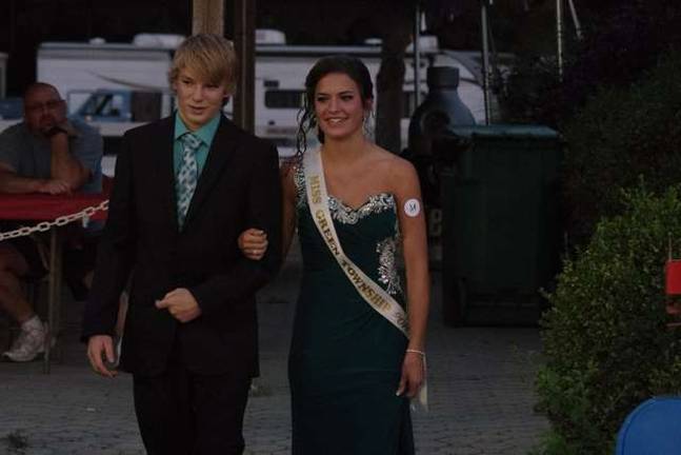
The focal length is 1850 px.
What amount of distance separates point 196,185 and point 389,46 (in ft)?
64.4

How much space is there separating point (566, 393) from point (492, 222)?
6407mm

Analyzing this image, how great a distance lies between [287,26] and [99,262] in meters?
16.4

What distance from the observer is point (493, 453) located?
7.96 meters

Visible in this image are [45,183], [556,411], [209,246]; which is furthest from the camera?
[45,183]

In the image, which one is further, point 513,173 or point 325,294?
point 513,173

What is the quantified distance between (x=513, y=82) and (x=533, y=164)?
4.62m

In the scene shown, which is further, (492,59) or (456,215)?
(492,59)

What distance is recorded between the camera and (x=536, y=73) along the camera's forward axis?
16.5 m

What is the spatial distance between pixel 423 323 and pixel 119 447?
3.03 meters

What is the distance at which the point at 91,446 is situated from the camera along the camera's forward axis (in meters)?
8.11

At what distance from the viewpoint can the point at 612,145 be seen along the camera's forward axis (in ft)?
35.0

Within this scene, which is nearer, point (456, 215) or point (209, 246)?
point (209, 246)

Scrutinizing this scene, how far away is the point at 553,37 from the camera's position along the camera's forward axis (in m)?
18.1

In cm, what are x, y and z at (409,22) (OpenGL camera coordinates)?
(80, 236, -2133)

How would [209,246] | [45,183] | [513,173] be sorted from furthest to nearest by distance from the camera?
[513,173] > [45,183] > [209,246]

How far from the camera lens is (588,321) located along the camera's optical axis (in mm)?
5965

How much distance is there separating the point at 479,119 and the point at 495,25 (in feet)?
7.60

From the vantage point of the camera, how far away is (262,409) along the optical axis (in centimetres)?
912

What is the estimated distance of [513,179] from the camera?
1246 centimetres

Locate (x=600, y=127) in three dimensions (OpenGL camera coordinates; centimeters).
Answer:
(158, 60, -1123)

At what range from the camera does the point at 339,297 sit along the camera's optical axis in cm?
536

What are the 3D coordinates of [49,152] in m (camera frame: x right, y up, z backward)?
(-1.71, 0.44, -10.91)
